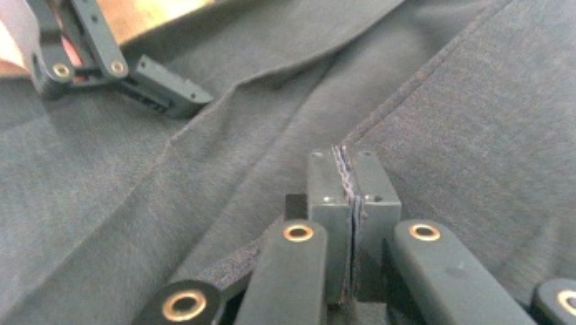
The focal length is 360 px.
What's farther from the viewpoint: the spot at pixel (x=163, y=299) or the spot at pixel (x=98, y=111)? Answer: the spot at pixel (x=98, y=111)
distance camera the spot at pixel (x=344, y=236) Answer: approximately 8.0cm
Can you estimate how far the spot at pixel (x=163, y=299) is from the spot at pixel (x=100, y=85)? Answer: approximately 13.4cm
Need depth of the spot at pixel (x=17, y=237) from the camera. Answer: approximately 16.2cm
